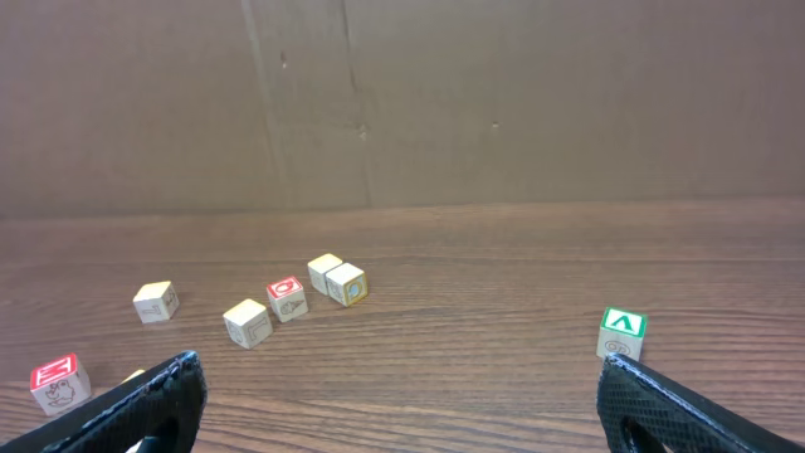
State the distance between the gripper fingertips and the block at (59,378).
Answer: approx. 0.372 metres
